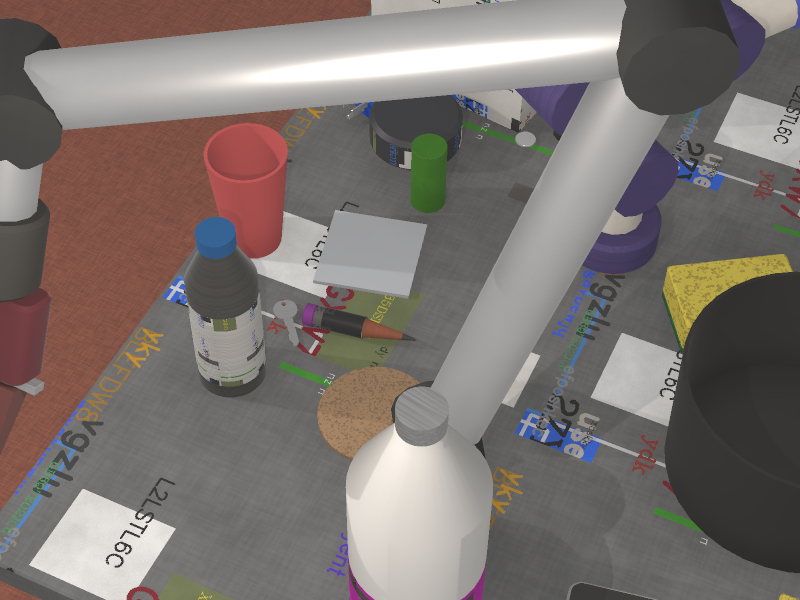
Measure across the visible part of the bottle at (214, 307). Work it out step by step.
True size ≈ 5.5 cm
Edges: (188, 310), (260, 303)
Size in the image = √((260 - 188)² + (310 - 303)²) = 72 px
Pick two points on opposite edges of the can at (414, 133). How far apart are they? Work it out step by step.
True size ≈ 8.3 cm
Edges: (370, 137), (461, 129)
Size in the image = √((461 - 370)² + (137 - 129)²) = 91 px
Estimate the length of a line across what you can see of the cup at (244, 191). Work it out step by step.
True size ≈ 5.9 cm
Edges: (213, 191), (284, 191)
Size in the image = 284 - 213 = 71 px
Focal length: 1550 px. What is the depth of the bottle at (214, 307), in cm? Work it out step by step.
Distance = focal length × true size / size in the image = 1550 × 5.5 / 72 = 118.4 cm
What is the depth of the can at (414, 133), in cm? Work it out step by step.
Distance = focal length × true size / size in the image = 1550 × 8.3 / 91 = 141.4 cm
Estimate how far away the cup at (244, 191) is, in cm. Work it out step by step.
Distance = focal length × true size / size in the image = 1550 × 5.9 / 71 = 128.8 cm
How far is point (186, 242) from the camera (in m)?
2.427
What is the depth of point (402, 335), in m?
1.272
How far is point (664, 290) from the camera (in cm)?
130.6
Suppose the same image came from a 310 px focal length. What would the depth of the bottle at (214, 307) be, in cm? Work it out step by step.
Distance = focal length × true size / size in the image = 310 × 5.5 / 72 = 23.7 cm
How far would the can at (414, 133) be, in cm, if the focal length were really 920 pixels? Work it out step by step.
Distance = focal length × true size / size in the image = 920 × 8.3 / 91 = 83.9 cm
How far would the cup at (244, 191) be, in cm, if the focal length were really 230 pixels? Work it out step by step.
Distance = focal length × true size / size in the image = 230 × 5.9 / 71 = 19.1 cm
